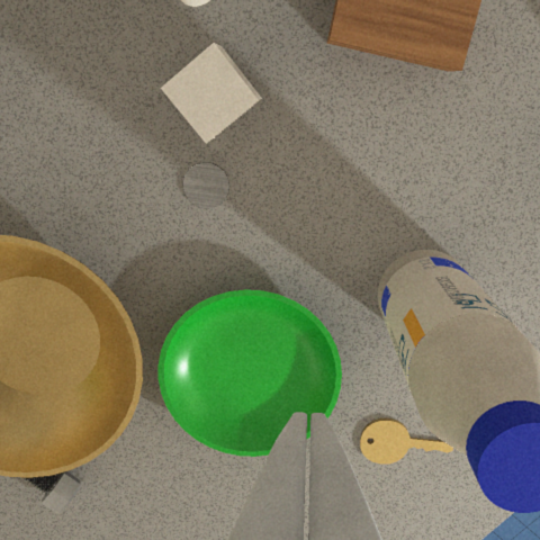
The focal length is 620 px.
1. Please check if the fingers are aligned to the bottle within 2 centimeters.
No.
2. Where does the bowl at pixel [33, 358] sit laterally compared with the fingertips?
My estimate is 14.8 centimeters left.
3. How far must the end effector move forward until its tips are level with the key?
The key is 17.2 centimeters ahead.
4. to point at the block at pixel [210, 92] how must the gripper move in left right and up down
4.4 centimeters left and 7.3 centimeters up.
